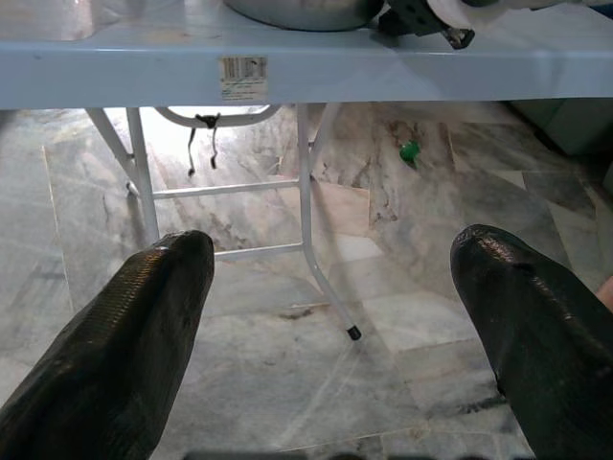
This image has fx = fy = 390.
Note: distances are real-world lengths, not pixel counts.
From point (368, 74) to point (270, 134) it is one hundred thirteen centimetres.
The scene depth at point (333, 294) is ninety-four centimetres.
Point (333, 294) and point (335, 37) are seventy-one centimetres apart.
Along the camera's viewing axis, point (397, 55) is thirty centimetres out.
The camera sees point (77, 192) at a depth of one hundred thirteen centimetres.
